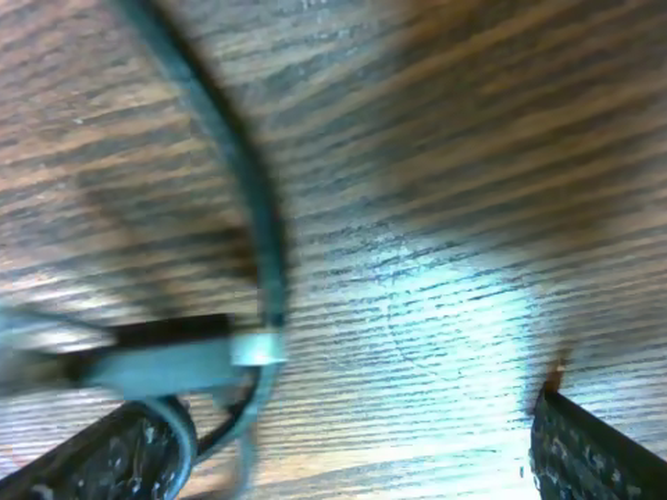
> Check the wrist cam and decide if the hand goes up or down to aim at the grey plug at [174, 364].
Up.
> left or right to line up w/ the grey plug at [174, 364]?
Left.
